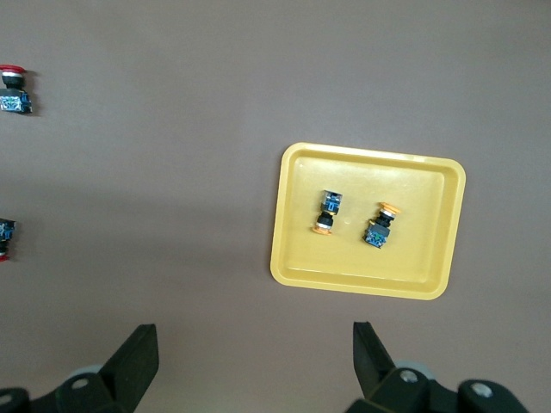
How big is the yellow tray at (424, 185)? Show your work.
True size ≈ 33.4 cm
Edges: (277, 212), (455, 231)
Apparent size = √((455 − 277)² + (231 − 212)²) = 179 px
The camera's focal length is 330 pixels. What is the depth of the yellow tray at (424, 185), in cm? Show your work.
Depth = focal length × true size ÷ apparent size = 330 × 33.4 ÷ 179 = 61.6 cm
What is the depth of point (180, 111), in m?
0.612
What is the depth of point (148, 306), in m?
0.656
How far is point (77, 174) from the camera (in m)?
0.626
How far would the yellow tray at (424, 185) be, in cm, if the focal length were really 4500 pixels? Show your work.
Depth = focal length × true size ÷ apparent size = 4500 × 33.4 ÷ 179 = 839.7 cm
